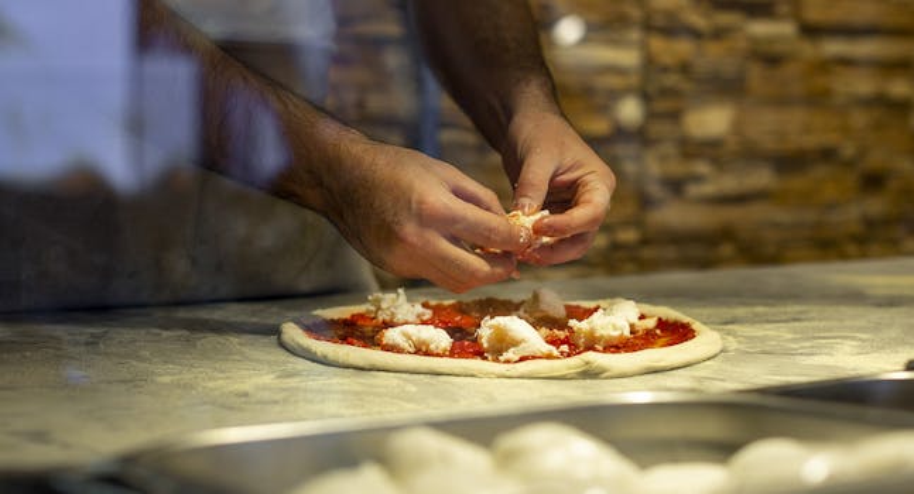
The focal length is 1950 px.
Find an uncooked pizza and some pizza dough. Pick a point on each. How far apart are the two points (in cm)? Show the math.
Uncooked pizza: pixel (500, 336), depth ~ 135.7 cm
Pizza dough: pixel (521, 367), depth ~ 131.6 cm
Offset across the image ~ 2.3 cm
Depth offset = 135.7 - 131.6 = 4.1 cm
Total distance = sqrt(offset across the image**2 + depth offset**2) = sqrt(2.3**2 + 4.1**2) = 4.7 cm
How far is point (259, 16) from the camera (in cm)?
176.8
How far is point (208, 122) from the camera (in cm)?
160.8
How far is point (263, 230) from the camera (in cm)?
176.4
